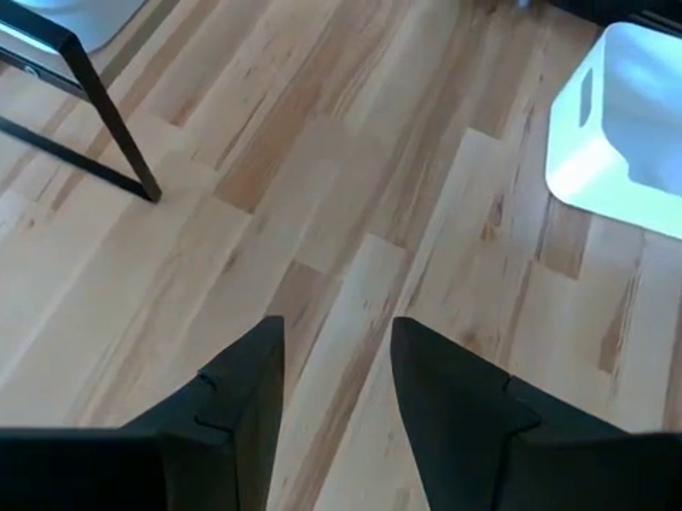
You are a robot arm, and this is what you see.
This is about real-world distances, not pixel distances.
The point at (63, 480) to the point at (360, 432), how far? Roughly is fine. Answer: 0.31 meters.
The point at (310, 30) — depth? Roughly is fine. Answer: 0.45 meters.
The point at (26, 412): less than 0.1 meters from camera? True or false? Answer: False.
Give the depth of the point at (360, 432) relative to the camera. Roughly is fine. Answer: 0.33 meters.
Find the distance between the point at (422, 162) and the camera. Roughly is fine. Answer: 0.42 meters.
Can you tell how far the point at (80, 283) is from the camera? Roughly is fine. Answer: 0.32 meters.
